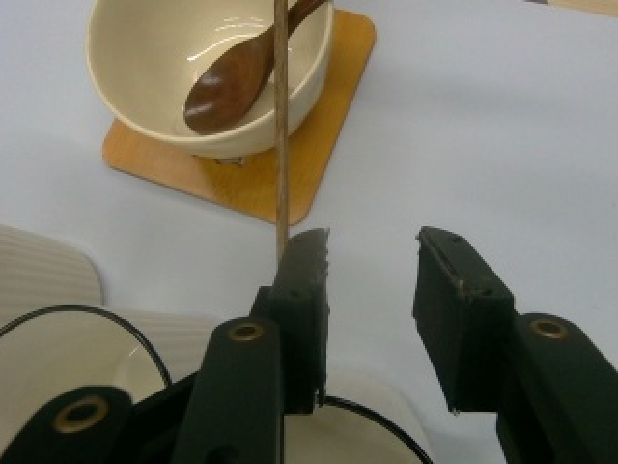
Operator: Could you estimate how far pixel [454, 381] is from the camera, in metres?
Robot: 0.076 metres
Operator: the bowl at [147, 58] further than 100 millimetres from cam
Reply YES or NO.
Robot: YES
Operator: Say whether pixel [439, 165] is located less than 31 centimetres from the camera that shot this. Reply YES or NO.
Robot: YES
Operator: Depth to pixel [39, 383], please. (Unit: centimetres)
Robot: 18.0 centimetres
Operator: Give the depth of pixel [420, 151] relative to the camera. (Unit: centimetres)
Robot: 23.8 centimetres
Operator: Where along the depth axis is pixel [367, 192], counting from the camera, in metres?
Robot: 0.239 metres
